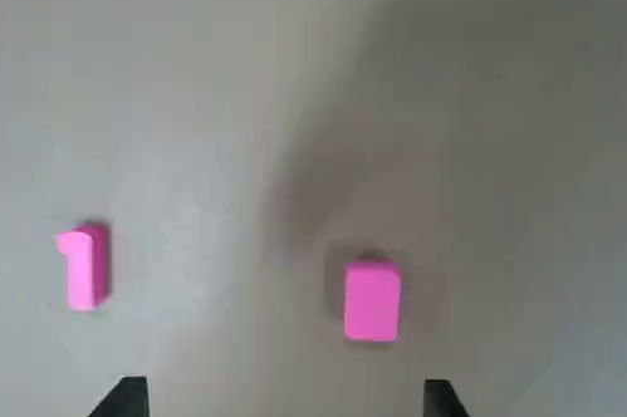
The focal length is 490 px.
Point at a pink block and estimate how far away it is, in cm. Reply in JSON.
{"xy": [372, 281], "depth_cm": 20.6}
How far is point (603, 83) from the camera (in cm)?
19.5
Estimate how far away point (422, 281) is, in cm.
21.9
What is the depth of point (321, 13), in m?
0.197
